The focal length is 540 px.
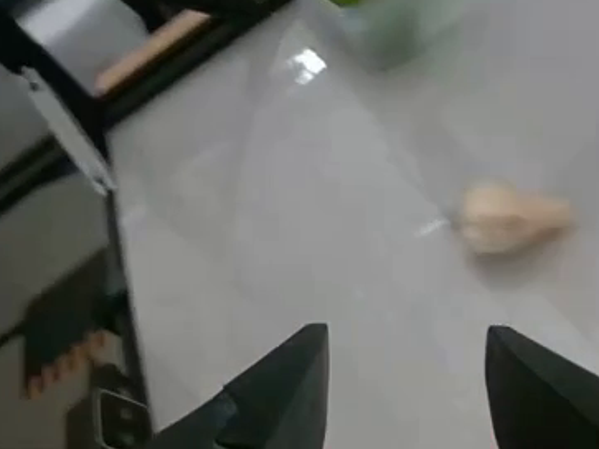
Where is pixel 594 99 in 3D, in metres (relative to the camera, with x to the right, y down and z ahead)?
(0.189, -0.080, 0.328)

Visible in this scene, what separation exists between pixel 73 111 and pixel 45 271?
1.871m

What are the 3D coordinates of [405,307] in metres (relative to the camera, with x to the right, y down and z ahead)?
(0.062, 0.049, 0.306)

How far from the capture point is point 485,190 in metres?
0.279

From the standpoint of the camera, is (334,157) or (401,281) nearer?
(401,281)

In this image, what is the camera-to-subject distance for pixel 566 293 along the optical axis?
261 millimetres

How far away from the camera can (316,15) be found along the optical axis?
0.578 meters

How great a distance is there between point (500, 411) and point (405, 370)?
0.648 ft

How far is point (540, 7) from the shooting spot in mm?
412

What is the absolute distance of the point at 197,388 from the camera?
13.70 inches

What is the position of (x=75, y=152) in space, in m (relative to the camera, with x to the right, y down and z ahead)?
(-0.230, -0.073, 0.590)

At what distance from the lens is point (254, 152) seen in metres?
0.482

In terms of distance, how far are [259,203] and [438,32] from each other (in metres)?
0.211

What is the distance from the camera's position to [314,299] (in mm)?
344

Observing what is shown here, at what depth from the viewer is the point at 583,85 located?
0.341 metres

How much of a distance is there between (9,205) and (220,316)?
0.418 meters

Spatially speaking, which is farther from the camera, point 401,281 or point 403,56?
point 403,56

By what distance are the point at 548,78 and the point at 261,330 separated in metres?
0.261

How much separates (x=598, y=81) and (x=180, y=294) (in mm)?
329

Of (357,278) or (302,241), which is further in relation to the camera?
(302,241)

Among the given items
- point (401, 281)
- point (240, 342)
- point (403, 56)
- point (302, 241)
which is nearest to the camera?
point (401, 281)

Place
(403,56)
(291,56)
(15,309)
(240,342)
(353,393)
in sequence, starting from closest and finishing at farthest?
(353,393)
(240,342)
(403,56)
(291,56)
(15,309)

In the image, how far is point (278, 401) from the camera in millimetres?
70
